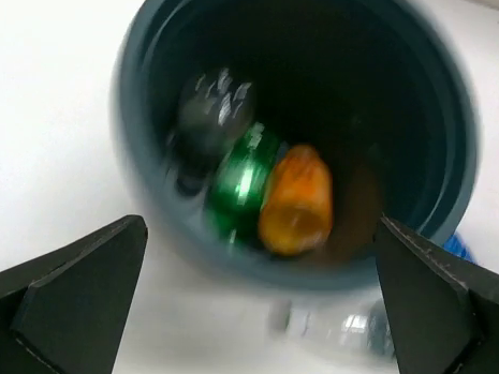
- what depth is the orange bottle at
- The distance between the lens and the orange bottle is 363mm.
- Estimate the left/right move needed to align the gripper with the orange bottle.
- The lateral move that lines the hand up with the orange bottle is 25mm right.
